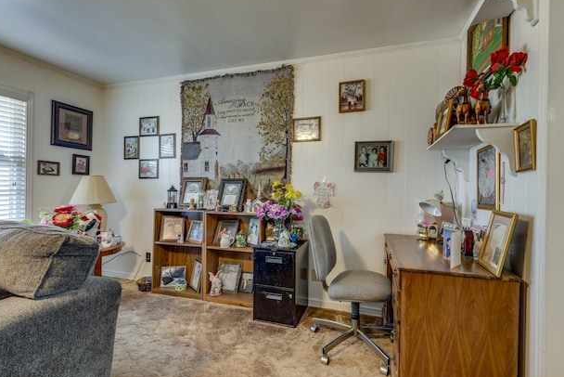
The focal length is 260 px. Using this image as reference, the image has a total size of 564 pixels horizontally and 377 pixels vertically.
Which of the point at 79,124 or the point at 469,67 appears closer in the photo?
the point at 469,67

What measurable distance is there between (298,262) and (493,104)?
184 centimetres

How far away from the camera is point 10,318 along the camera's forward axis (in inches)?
34.0

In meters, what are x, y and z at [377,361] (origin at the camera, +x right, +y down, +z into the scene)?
(0.66, 1.20, 1.81)

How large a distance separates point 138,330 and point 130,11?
100 inches

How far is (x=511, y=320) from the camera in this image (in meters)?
1.25

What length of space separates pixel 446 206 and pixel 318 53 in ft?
6.11

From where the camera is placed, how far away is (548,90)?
112cm

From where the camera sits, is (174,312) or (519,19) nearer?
(519,19)

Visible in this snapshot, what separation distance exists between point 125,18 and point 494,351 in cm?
324

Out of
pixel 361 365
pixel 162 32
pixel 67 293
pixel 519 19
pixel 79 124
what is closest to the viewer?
pixel 67 293

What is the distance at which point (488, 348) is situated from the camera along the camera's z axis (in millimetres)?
1265

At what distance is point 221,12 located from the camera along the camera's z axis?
2.01 metres

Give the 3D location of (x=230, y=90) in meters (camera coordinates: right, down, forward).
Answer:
(-0.58, -1.12, 2.98)

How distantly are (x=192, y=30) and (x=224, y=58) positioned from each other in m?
0.54

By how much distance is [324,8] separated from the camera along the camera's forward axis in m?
1.94

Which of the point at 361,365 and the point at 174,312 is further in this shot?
the point at 174,312

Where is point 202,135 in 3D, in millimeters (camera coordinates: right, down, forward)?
(-934, -631, 3095)

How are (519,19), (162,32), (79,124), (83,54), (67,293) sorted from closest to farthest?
(67,293) → (519,19) → (162,32) → (83,54) → (79,124)

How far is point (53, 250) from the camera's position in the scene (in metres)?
0.98

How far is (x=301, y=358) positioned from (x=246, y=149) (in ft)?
6.65

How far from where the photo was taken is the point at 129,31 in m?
2.26

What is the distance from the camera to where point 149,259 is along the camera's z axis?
334cm
